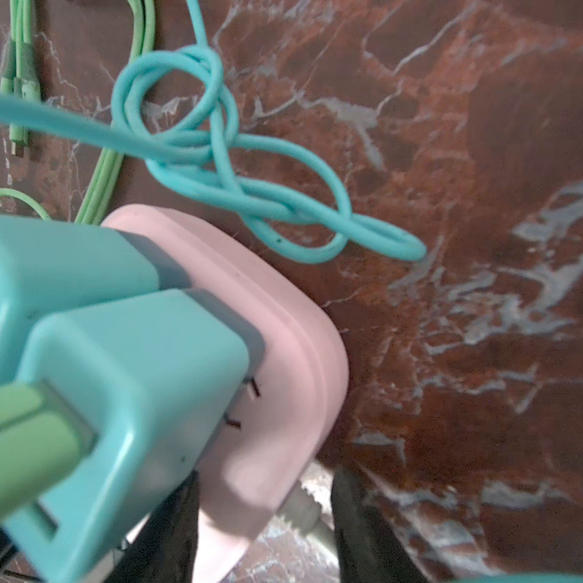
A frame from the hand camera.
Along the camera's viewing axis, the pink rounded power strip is 9 centimetres out.
